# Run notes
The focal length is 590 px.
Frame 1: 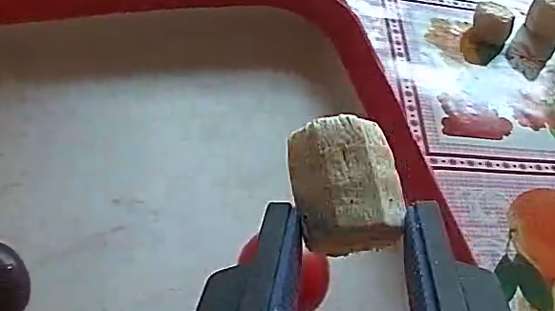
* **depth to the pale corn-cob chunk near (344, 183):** 124 mm
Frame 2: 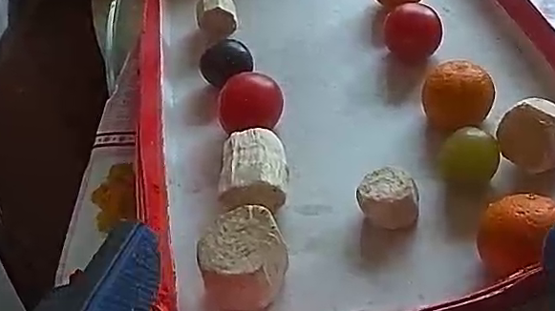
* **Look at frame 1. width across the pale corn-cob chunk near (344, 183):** 24 mm
